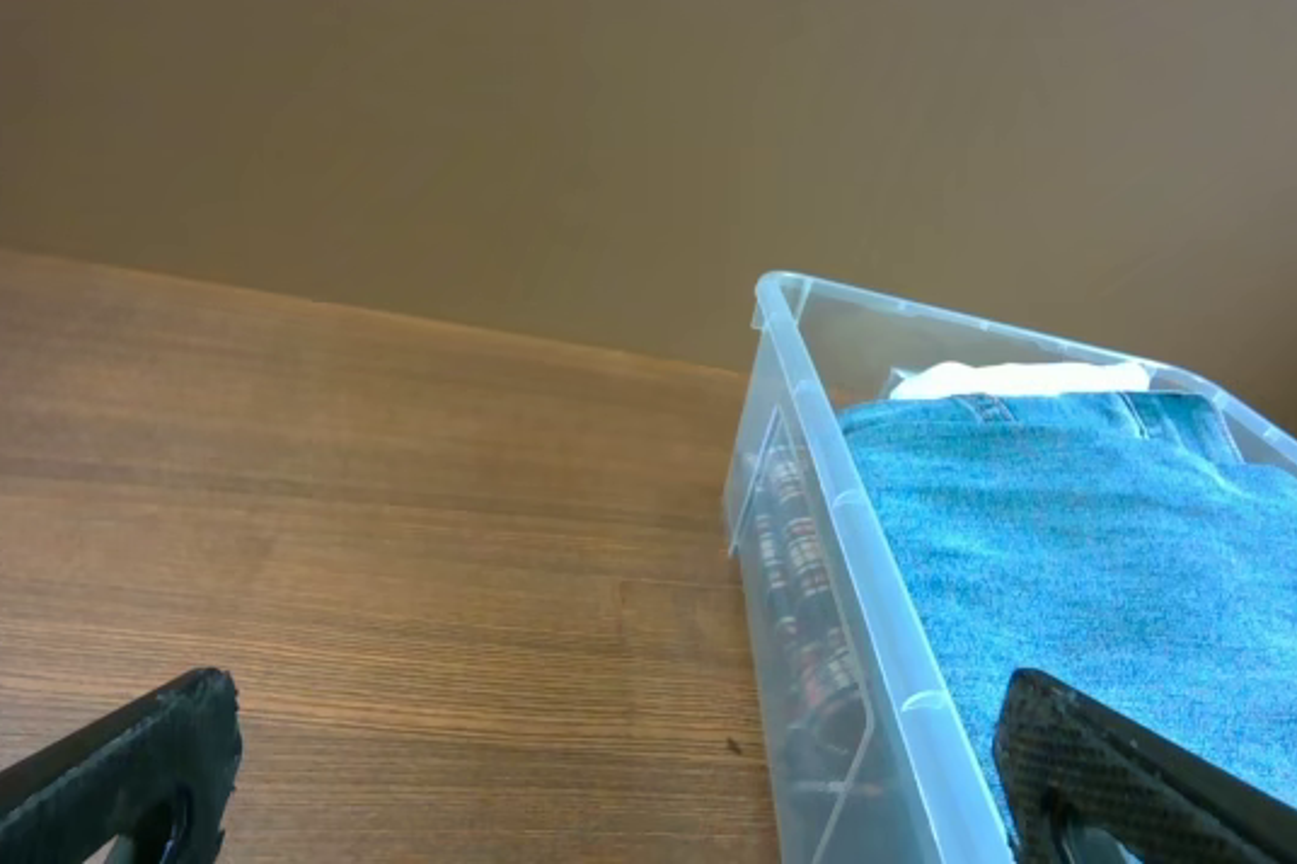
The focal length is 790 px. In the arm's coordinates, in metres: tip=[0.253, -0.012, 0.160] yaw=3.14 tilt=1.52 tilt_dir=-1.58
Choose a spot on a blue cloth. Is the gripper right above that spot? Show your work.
Blue cloth: at (1131, 562)
Spot straight below the gripper: below the image
Error right in the image ≈ 0.168 m
Error up in the image ≈ 0.121 m
Image right, in the arm's axes = (cos(yaw), sin(yaw)) = (cos(3.14), sin(3.14)) = (-1.000, 0.002)
Image up, in the arm's axes = (-sin(yaw), cos(yaw)) = (-0.002, -1.000)
Move = error right × image right + error up × image up = 0.168 × (-1.000, 0.002) + 0.121 × (-0.002, -1.000) = (-0.168, -0.121) m
Goal = tip + move = (0.253, -0.012) + (-0.168, -0.121) = (0.085, -0.133) m
Distance to move = √((-0.168)² + (-0.121)²) = 0.207 m
Lined up (within 0.02 m)? 0.207 ≥ 0.02, so no
